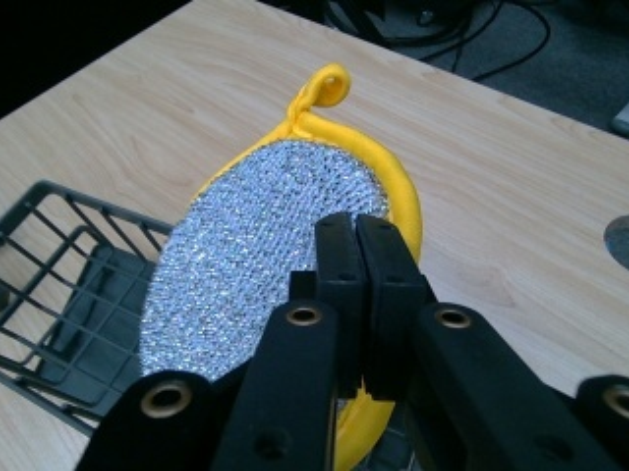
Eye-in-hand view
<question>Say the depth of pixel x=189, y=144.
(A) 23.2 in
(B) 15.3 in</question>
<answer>(B)</answer>
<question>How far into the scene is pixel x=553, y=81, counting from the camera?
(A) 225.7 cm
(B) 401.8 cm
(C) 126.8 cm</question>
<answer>(C)</answer>
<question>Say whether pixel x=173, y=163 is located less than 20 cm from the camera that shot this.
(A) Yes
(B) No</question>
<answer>(B)</answer>
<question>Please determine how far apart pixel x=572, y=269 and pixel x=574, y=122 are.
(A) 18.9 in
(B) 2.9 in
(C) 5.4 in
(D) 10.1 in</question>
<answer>(C)</answer>
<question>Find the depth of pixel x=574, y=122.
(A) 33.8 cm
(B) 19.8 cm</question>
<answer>(A)</answer>
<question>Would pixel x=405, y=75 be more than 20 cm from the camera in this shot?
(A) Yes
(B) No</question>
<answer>(A)</answer>
